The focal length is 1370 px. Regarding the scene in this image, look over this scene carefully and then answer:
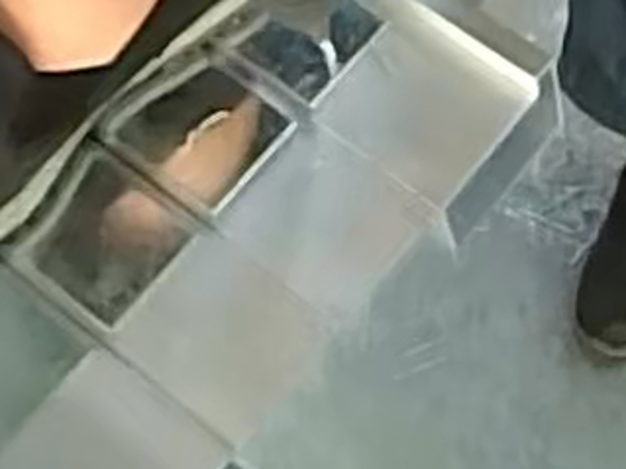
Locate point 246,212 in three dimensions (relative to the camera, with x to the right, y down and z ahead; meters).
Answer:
(-0.031, -0.011, 0.676)

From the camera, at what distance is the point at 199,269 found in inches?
27.57

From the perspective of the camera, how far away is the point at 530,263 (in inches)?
46.76

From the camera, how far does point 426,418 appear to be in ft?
3.813

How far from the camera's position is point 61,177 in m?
0.695

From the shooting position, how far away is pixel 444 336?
1.182 m

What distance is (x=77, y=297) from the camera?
0.671m

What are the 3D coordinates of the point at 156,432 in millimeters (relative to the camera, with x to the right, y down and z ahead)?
(-68, 88, 651)

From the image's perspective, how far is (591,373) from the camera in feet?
3.730

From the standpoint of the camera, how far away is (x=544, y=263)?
3.890ft

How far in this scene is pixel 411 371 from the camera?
3.866 feet
